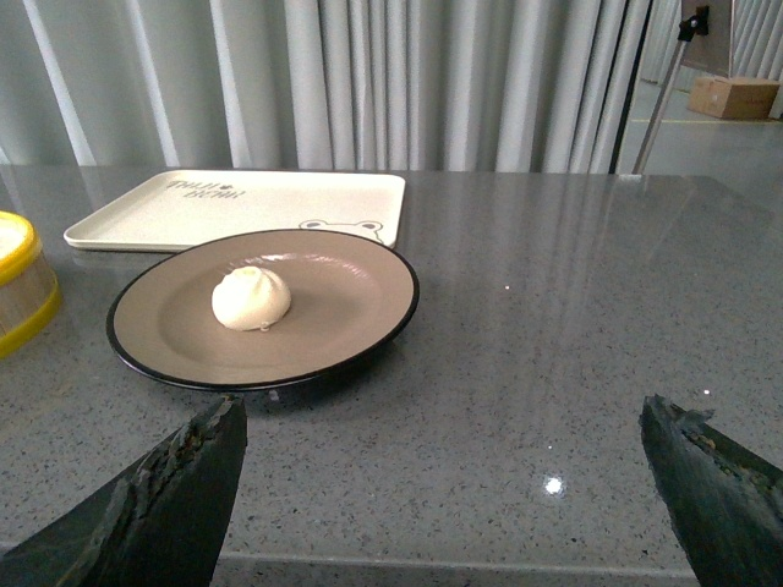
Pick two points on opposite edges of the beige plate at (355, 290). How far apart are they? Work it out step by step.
Physical size ~ 21.5 cm
Edge pixels: (110, 340), (416, 279)
Size in pixels = sqrt((416 - 110)**2 + (340 - 279)**2) = 312 px
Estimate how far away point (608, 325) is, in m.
0.411
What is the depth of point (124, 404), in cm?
32.9
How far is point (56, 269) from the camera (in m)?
0.504
